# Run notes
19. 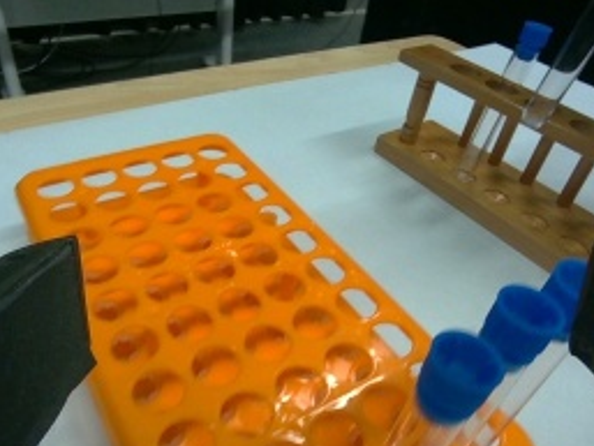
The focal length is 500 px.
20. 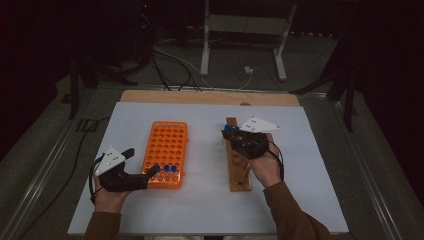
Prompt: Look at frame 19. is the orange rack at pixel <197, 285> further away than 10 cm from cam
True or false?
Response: true

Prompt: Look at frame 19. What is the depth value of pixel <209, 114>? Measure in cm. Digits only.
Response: 43

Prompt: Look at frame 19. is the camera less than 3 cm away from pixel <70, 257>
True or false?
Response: false

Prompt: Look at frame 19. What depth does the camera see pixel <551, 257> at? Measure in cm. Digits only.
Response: 32

